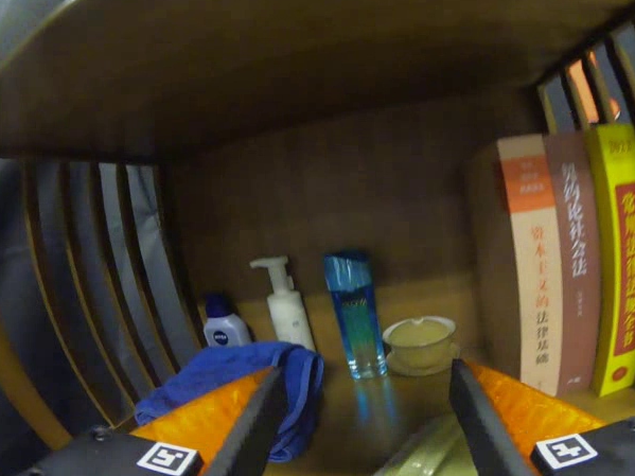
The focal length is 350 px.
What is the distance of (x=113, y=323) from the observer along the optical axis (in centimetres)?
35.4

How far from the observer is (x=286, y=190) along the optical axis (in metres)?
0.441

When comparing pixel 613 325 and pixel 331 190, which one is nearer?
pixel 613 325

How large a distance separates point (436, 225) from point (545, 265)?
0.187 meters

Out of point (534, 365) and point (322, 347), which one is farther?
point (322, 347)

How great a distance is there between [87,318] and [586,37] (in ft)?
2.003

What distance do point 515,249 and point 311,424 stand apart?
0.799 feet

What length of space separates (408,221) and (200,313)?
34.0cm

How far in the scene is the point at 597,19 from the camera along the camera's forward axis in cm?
15.8

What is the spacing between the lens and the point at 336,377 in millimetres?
362

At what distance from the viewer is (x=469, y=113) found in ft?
1.175

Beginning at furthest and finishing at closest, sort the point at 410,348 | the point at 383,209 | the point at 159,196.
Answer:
the point at 159,196, the point at 383,209, the point at 410,348

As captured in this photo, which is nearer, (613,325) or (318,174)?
(613,325)

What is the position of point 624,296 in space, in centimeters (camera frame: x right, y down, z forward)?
(23.7, 5.5, 18.8)

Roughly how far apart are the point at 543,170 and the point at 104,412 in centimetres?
51.3

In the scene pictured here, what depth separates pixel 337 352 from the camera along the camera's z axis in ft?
1.484

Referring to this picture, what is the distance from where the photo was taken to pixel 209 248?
0.491 metres

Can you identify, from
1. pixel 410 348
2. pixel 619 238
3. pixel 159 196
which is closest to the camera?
pixel 619 238

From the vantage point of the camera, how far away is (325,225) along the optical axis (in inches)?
17.21

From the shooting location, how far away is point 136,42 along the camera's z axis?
0.187 metres

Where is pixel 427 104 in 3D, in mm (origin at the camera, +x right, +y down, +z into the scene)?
(127, -184, 371)

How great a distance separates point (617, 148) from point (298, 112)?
33.1 cm

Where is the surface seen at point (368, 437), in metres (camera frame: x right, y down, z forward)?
(0.037, 0.200, 0.254)
